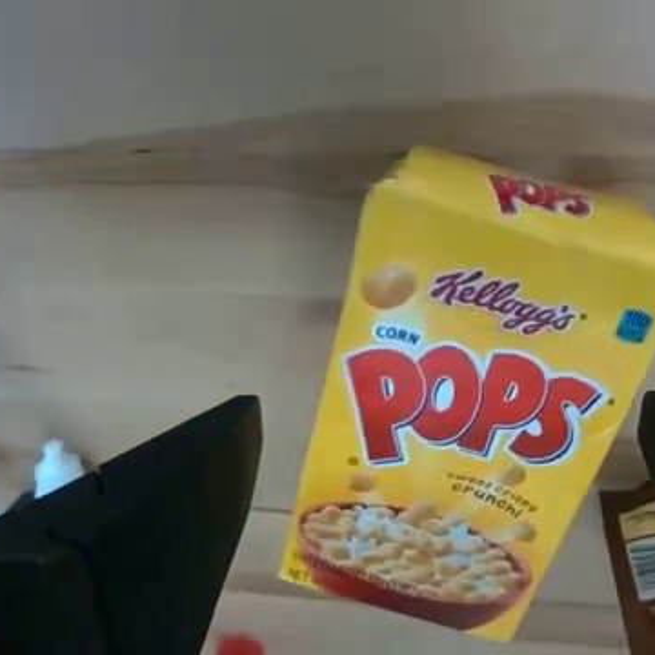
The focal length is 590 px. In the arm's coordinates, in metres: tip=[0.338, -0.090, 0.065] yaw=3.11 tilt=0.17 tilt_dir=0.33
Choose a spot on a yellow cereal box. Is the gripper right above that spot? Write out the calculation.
Yellow cereal box: at (519, 282)
Going straight down, the gripper lands at: (477, 346)
Offset right in the image ≈ 0.009 m
Offset up in the image ≈ 0.015 m
Image right, in the arm's axes = (cos(yaw), sin(yaw)) = (cos(3.11), sin(3.11)) = (-1.000, 0.032)
Image up, in the arm's axes = (-sin(yaw), cos(yaw)) = (-0.032, -1.000)
Move = offset right × image right + offset up × image up = 0.009 × (-1.000, 0.032) + 0.015 × (-0.032, -1.000) = (-0.009, -0.015) m
New position = tip + move = (0.338, -0.090) + (-0.009, -0.015) = (0.329, -0.105) m
Distance to move = √((-0.009)² + (-0.015)²) = 0.017 m
Lined up (within 0.02 m)? 0.017 < 0.02, so yes
